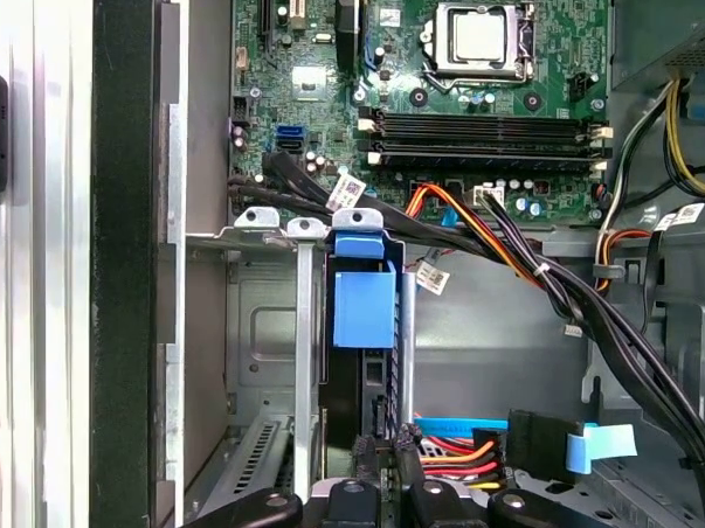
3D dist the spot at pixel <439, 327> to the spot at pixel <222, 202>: 16.5 cm
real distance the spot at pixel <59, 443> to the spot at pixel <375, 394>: 27.0 cm
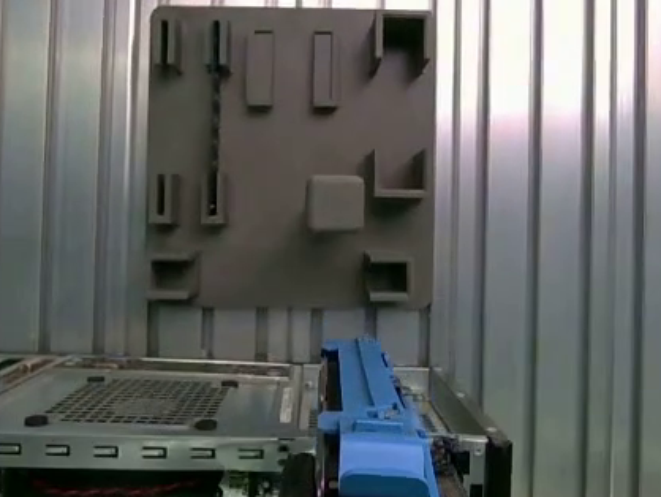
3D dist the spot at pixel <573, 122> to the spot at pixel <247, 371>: 29.7 cm
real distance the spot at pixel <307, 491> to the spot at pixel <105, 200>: 36.9 cm
